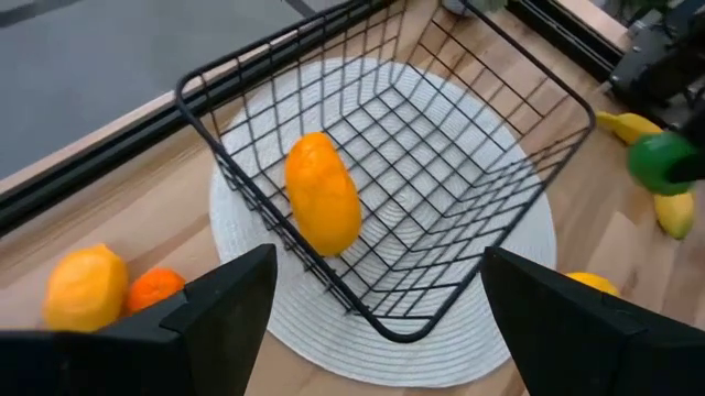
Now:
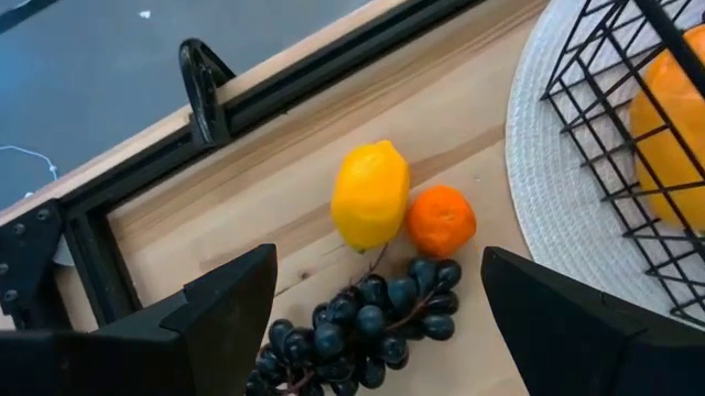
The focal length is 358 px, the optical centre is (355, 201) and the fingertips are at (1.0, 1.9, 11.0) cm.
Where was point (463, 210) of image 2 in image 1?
[173, 283]
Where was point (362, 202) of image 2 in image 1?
[72, 298]
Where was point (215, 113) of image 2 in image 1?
out of view
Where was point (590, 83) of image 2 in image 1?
[261, 175]
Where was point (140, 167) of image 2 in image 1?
out of view
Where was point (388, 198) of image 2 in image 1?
[97, 290]
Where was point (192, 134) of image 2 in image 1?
out of view
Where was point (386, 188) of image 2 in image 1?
[95, 283]
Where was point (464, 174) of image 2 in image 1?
[180, 256]
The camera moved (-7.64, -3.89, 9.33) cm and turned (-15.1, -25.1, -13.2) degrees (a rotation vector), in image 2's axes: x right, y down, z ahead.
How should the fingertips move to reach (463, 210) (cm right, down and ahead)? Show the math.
Same point in image 1: (173, 283)
Lens distortion: small
With the camera's turn undone = (173, 283) rotated by (15.1, 25.1, 13.2) degrees = (342, 162)
Shift in x = 342 - 463 = -121 px
Pixels from centre = 342 - 355 = -13 px
Depth = (focal length × move right - pixels from centre × move ahead) / shift = (358 × (-7.64) - (-13) × 9.33) / (-121) = (-2735.12 - (-121.29)) / (-121) = -2613.83 / (-121) = 21.6 cm
Right of the camera = (x - centre x) × depth / focal length = (463 - 355) × 21.6 / 358 = 6.5 cm
Down from the camera = (y - centre y) × depth / focal length = (210 - 201) × 21.6 / 358 = 0.5 cm
From the fingertips = (right, down, depth) - fingertips = (6.5, 0.5, 21.6) - (1.0, 1.9, 11.0) = (5.5, -1.4, 10.6) cm
Between the fingers? no
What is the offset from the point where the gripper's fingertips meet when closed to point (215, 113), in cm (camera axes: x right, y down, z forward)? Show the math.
Same point in image 1: out of view, so can't triangulate
Estimated depth ≈ 23.8 cm
Right of the camera = (x - centre x) × depth / focal length = (215 - 355) × 23.8 / 358 = -9.3 cm
Down from the camera = (y - centre y) × depth / focal length = (113 - 201) × 23.8 / 358 = -5.9 cm
From the fingertips = (right, down, depth) - fingertips = (-9.3, -5.9, 23.8) - (1.0, 1.9, 11.0) = (-10.3, -7.8, 12.8) cm
Between the fingers? no
